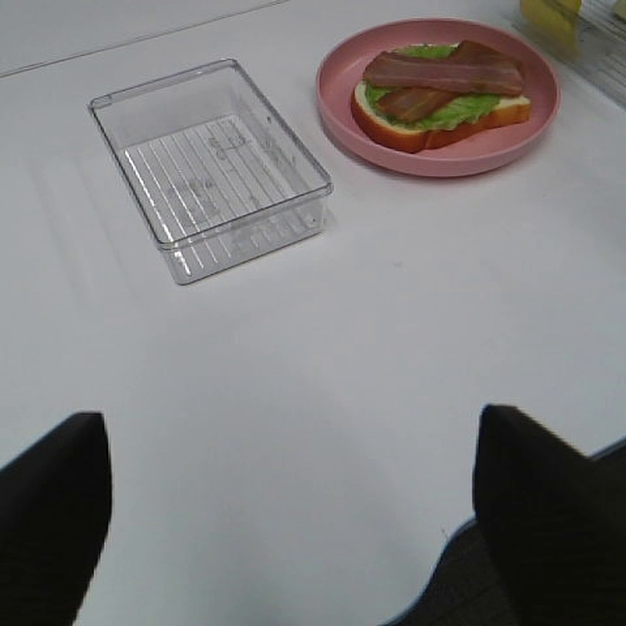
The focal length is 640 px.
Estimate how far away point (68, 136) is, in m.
0.58
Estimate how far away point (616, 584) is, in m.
0.07
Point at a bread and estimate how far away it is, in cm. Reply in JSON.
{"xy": [514, 110], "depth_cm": 55.2}
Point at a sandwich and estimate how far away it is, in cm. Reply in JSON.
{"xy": [424, 97], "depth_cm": 54.7}
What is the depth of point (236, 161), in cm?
55.4
